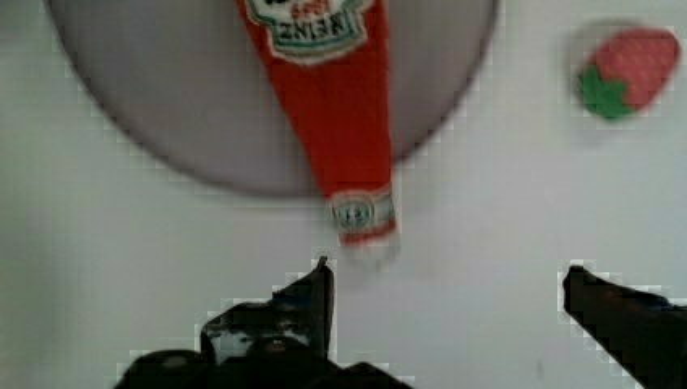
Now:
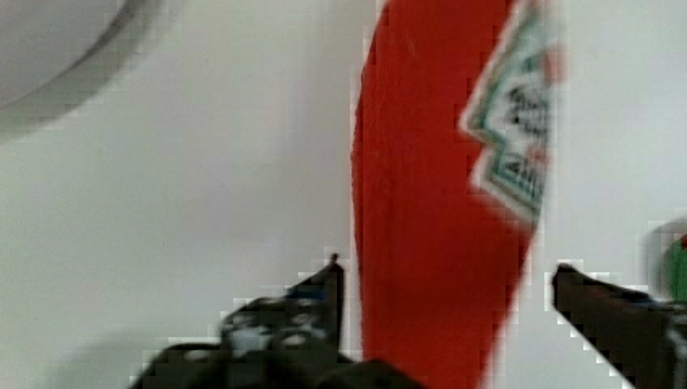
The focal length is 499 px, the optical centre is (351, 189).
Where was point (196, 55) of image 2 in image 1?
out of view
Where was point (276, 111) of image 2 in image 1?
out of view
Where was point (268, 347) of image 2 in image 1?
on the gripper
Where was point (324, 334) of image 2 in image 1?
on the gripper
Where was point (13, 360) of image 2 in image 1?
out of view
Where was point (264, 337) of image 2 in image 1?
on the gripper
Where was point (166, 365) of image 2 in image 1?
on the gripper
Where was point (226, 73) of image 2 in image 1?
out of view
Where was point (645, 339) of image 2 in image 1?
on the gripper
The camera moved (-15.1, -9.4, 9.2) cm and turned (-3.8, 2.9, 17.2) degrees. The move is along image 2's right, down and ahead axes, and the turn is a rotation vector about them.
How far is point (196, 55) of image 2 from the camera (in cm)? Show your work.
Same point in image 1: out of view, so can't triangulate
Depth ≈ 22.0 cm
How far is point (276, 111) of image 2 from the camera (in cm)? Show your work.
Same point in image 1: out of view, so can't triangulate
Depth ≈ 21.9 cm
